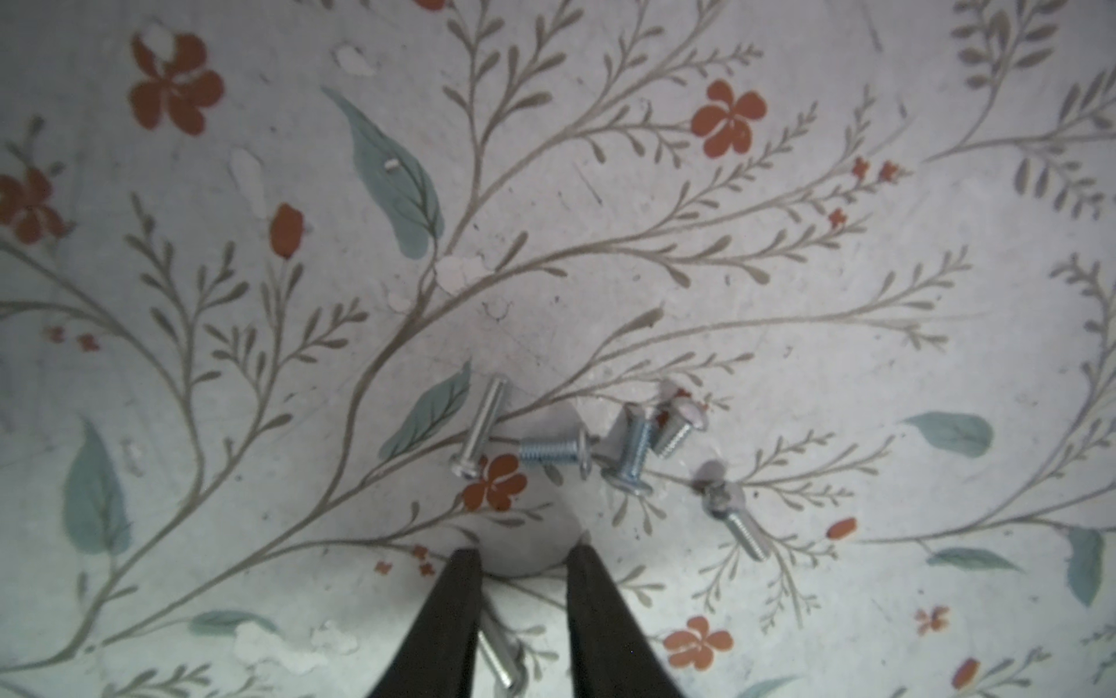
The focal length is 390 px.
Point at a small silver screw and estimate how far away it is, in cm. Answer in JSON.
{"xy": [467, 459], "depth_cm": 8.8}
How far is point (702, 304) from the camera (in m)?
0.085
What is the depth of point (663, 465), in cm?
9.3
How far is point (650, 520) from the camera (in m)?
0.096
